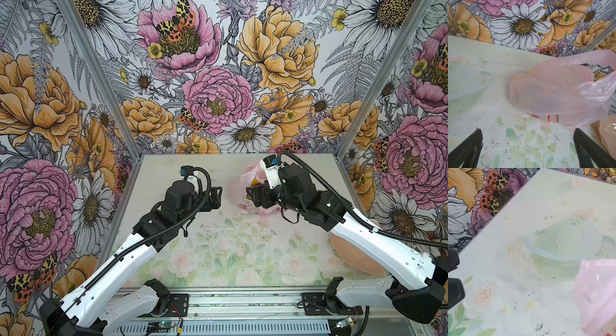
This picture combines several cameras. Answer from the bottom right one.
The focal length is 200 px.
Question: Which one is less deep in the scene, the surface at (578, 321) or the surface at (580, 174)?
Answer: The surface at (578, 321).

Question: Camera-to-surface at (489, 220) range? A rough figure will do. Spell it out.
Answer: Eighty-two centimetres.

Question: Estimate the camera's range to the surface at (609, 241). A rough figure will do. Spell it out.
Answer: Forty-nine centimetres.

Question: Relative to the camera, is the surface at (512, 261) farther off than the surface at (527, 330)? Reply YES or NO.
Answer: YES.

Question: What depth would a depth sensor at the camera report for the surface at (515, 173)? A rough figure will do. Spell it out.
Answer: Eighty-three centimetres.

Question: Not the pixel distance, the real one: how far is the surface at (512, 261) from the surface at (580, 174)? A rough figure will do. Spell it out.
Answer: Thirty-nine centimetres.

